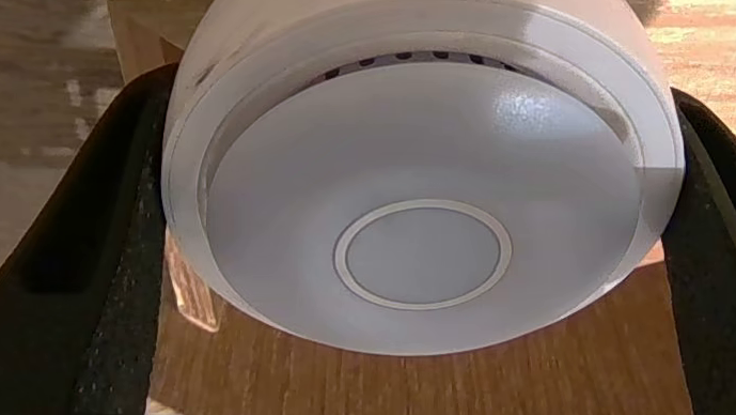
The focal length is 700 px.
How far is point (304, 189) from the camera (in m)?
0.103
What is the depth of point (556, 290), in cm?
11.7
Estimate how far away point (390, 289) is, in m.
0.117
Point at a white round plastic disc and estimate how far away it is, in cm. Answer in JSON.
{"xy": [424, 196], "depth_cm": 10.3}
